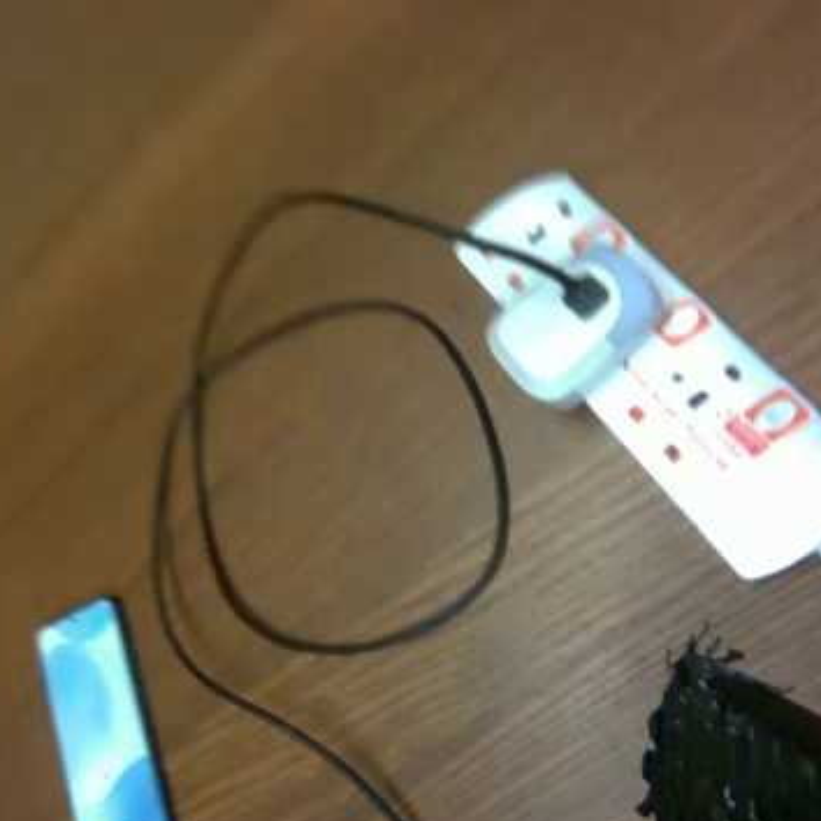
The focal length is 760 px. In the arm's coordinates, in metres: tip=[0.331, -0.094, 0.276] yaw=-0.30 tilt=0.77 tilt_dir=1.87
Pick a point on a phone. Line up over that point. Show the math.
Phone: pixel (105, 734)
Going straight down, the gripper lands at: (610, 594)
Offset right in the image ≈ -0.301 m
Offset up in the image ≈ -0.094 m
Image right, in the arm's axes = (cos(yaw), sin(yaw)) = (cos(-0.30), sin(-0.30)) = (0.955, -0.296)
Image up, in the arm's axes = (-sin(yaw), cos(yaw)) = (0.296, 0.955)
Move = offset right · image right + offset up · image up = -0.301 · (0.955, -0.296) + (-0.094) · (0.296, 0.955) = (-0.315, -0.001) m
Target = tip + move = (0.331, -0.094) + (-0.315, -0.001) = (0.016, -0.095) m
Length of the move = √((-0.315)² + (-0.001)²) = 0.315 m
Lined up already (within 0.02 m)? 0.315 ≥ 0.02, so no
